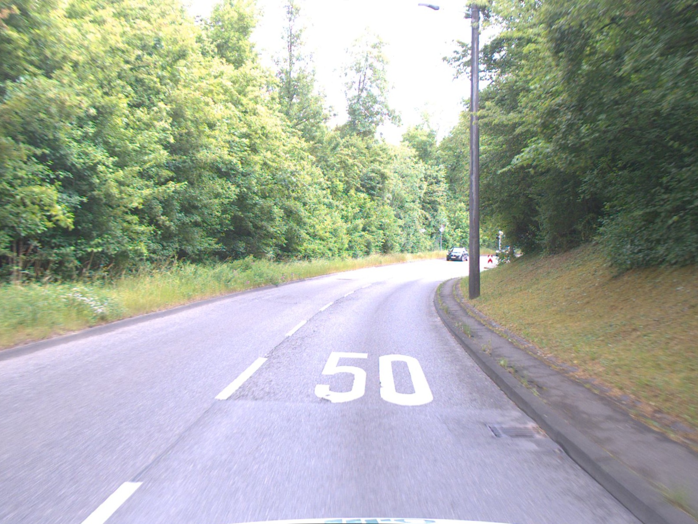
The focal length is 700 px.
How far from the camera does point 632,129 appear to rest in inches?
596

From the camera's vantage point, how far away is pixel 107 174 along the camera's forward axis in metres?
16.2

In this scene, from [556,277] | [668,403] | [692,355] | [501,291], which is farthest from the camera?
[501,291]

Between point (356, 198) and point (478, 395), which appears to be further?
point (356, 198)

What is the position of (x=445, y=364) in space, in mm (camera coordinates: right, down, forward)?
(1474, 1489, 10776)

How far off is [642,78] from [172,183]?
15742mm

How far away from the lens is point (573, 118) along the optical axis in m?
12.0

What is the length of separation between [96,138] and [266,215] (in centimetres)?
1403

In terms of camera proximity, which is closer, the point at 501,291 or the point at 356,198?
the point at 501,291

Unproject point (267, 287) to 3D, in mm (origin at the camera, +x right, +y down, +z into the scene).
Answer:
(-3281, 988, 28233)

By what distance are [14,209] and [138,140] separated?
17.3 feet

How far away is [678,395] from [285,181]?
24033 mm

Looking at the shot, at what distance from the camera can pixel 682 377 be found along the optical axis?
723 cm

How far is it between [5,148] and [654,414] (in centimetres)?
1051

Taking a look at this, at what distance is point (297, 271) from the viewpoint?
35528 mm

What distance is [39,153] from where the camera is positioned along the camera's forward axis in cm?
1321

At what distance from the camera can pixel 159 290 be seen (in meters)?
18.8

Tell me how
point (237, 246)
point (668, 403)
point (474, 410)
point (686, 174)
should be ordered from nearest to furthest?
point (668, 403)
point (474, 410)
point (686, 174)
point (237, 246)

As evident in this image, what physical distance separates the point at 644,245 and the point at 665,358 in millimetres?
7409

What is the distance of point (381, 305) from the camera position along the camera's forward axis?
22.8m

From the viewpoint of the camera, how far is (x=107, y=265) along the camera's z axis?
17.8 metres

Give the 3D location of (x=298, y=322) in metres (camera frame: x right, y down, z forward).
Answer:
(-1.22, 1.37, 16.93)

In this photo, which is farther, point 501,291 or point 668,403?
point 501,291
